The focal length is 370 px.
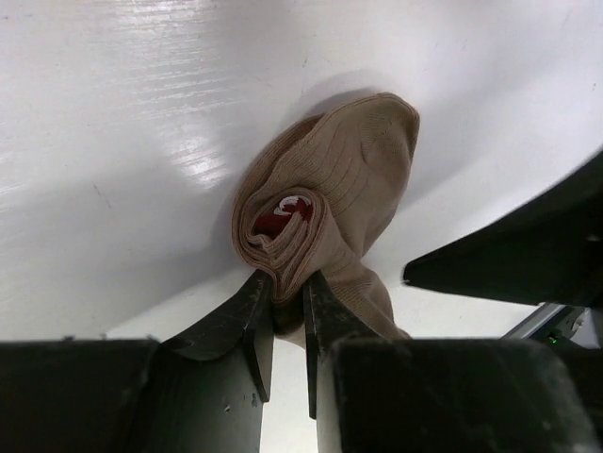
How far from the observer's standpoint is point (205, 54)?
0.387 feet

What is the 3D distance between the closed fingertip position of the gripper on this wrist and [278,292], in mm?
21

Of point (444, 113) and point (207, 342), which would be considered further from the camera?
point (444, 113)

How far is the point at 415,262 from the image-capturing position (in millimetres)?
163

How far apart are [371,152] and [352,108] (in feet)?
0.068

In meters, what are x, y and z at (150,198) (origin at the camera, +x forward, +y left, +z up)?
(0.127, 0.053, 0.011)

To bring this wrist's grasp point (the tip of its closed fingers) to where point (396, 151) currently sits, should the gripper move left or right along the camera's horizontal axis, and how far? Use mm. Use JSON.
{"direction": "right", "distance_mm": 46}

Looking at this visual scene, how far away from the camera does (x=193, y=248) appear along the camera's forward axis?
14.4 cm

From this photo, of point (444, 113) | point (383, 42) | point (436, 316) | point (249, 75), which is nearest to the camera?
point (249, 75)

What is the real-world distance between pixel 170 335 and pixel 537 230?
14.9 cm

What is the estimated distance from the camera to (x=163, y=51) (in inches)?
4.38

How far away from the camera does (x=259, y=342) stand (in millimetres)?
94

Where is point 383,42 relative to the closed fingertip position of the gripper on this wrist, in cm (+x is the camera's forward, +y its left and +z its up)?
(0.4, -3.9, 9.6)

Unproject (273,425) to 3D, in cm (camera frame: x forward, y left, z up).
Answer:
(22.0, 1.8, -11.6)

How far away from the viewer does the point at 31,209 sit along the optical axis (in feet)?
0.357

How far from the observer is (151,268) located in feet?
0.451

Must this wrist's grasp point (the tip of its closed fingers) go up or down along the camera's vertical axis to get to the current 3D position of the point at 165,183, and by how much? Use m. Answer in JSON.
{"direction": "up", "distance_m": 0.033}

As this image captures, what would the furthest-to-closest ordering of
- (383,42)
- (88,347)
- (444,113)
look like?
(444,113) → (383,42) → (88,347)

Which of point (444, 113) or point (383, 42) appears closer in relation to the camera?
point (383, 42)

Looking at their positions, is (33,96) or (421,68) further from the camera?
(421,68)

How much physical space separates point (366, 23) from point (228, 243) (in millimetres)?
104

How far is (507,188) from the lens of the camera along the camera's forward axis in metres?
0.261

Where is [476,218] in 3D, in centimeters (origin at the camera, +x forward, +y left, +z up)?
(25.3, -11.9, 0.9)

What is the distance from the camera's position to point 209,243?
5.77 inches

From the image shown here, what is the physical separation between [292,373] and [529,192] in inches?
8.79

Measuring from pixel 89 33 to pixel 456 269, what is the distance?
0.153m

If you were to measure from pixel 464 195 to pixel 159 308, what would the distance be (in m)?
0.190
